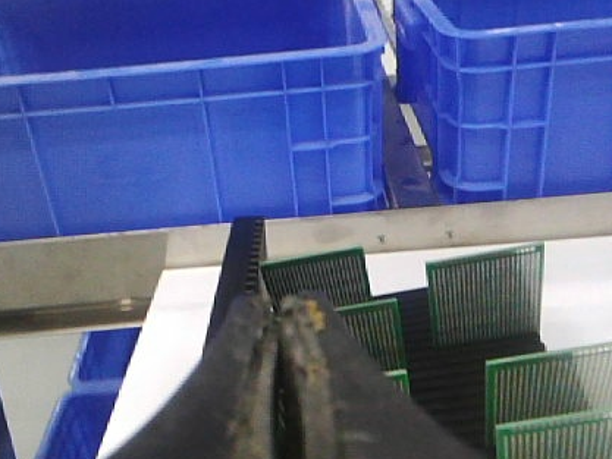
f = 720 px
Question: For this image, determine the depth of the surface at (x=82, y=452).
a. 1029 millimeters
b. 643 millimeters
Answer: a.

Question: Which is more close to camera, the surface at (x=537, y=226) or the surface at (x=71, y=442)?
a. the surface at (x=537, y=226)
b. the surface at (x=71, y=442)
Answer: a.

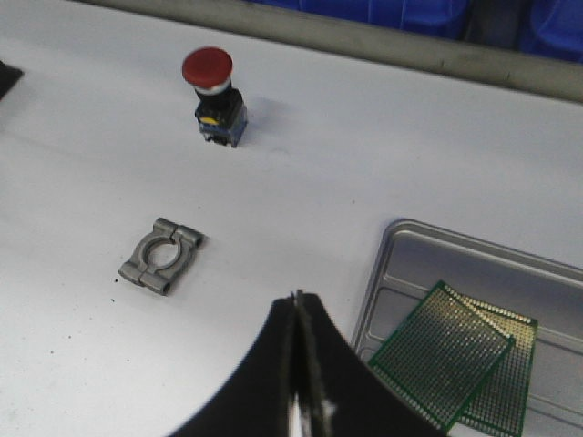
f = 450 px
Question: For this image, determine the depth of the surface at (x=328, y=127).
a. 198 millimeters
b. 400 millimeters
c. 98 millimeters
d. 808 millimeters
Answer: b.

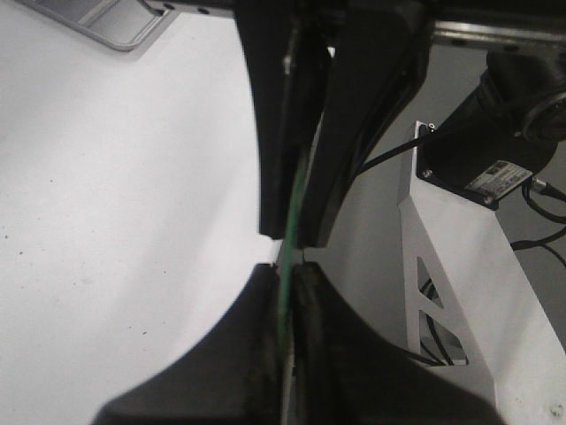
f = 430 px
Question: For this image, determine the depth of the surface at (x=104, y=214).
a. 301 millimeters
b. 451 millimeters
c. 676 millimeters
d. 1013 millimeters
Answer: a.

